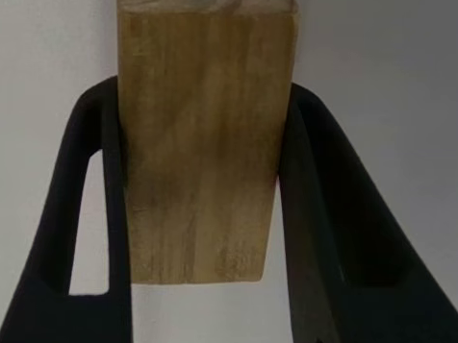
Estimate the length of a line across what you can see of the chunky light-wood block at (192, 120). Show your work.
Real span ≈ 2.8 cm
Opposite edges: (119, 120), (285, 120)
Span in pixels = 285 − 119 = 166 px
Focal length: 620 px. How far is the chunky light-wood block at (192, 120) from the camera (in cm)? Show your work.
Depth = focal length × real span / span in pixels = 620 × 2.8 / 166 = 10.5 cm
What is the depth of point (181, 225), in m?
0.12
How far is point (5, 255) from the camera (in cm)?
19.1
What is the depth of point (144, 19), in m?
0.10
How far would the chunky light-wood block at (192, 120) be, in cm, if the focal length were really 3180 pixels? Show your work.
Depth = focal length × real span / span in pixels = 3180 × 2.8 / 166 = 53.6 cm
